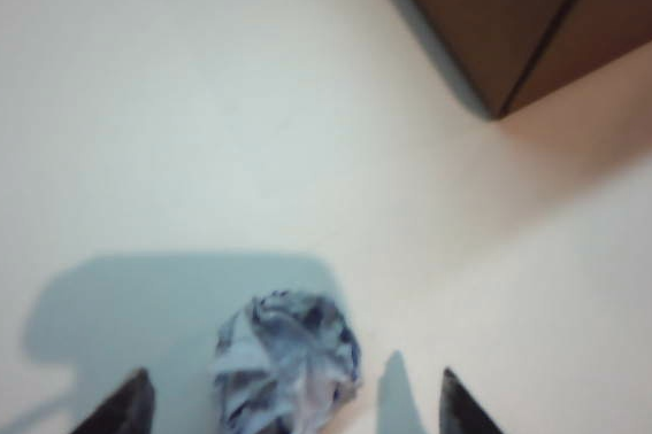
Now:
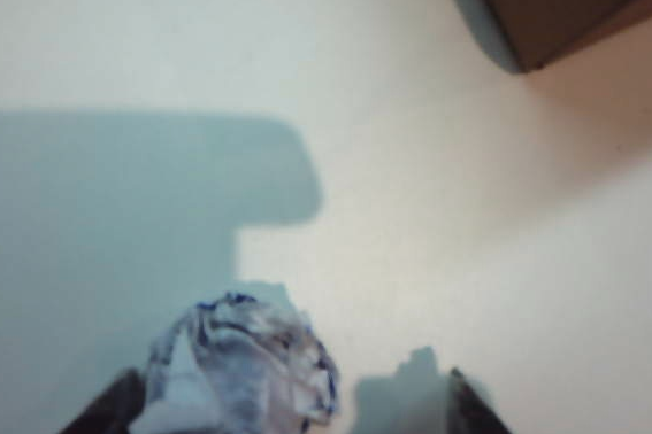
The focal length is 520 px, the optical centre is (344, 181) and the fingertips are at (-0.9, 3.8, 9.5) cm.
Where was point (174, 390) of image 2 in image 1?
[235, 348]
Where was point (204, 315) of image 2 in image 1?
[256, 302]
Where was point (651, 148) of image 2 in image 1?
[607, 173]
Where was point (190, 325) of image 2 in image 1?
[246, 309]
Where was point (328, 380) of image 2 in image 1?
[351, 351]
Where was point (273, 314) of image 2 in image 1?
[306, 295]
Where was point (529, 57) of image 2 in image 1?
[495, 106]
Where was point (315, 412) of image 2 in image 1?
[342, 377]
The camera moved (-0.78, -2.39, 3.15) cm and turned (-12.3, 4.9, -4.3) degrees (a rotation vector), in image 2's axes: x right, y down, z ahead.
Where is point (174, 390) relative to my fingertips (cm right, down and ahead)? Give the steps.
In image 1: (235, 348)
Lens distortion: small
With the camera's turn undone = (235, 348) rotated by (12.3, -4.9, 4.3) degrees = (185, 223)
Parallax in y = 223 - 390 = -167 px
Pixels from centre = 223 - 181 = 42 px
Depth = (focal length * move down - pixels from centre * move ahead) / parallax = (520 * (-2.39) - 42 * 3.15) / (-167) = (-1242.8 - 132.3) / (-167) = -1375.1 / (-167) = 8.2 cm
Right of the camera = (x - centre x) * depth / focal length = (174 - 344) * 8.2 / 520 = -2.7 cm
Down from the camera = (y - centre y) * depth / focal length = (390 - 181) * 8.2 / 520 = 3.3 cm
From the fingertips = (right, down, depth) - fingertips = (-2.7, 3.3, 8.2) - (-0.9, 3.8, 9.5) = (-1.8, -0.5, -1.3) cm
Between the fingers? maybe
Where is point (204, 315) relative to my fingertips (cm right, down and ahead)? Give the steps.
In image 1: (256, 302)
Lens distortion: small
With the camera's turn undone = (256, 302) rotated by (12.3, -4.9, 4.3) degrees = (207, 181)
Parallax in y = 181 - 315 = -134 px
Pixels from centre = 181 - 181 = 0 px
Depth = (focal length * move down - pixels from centre * move ahead) / parallax = (520 * (-2.39) - 0 * 3.15) / (-134) = (-1242.8 - 0) / (-134) = -1242.8 / (-134) = 9.3 cm
Right of the camera = (x - centre x) * depth / focal length = (204 - 344) * 9.3 / 520 = -2.5 cm
Down from the camera = (y - centre y) * depth / focal length = (315 - 181) * 9.3 / 520 = 2.4 cm
From the fingertips = (right, down, depth) - fingertips = (-2.5, 2.4, 9.3) - (-0.9, 3.8, 9.5) = (-1.6, -1.4, -0.2) cm
Between the fingers? maybe
